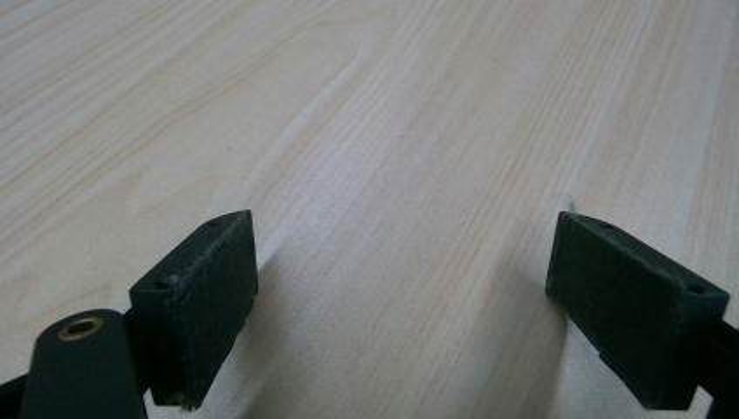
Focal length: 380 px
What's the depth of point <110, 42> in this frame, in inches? around 5.9 inches
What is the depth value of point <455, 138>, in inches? around 5.0 inches
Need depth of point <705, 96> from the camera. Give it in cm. around 13.9 centimeters
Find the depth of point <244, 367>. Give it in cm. around 9.3 centimeters
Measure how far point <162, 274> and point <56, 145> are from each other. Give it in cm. around 10.0 centimeters
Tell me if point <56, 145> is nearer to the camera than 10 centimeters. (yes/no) no
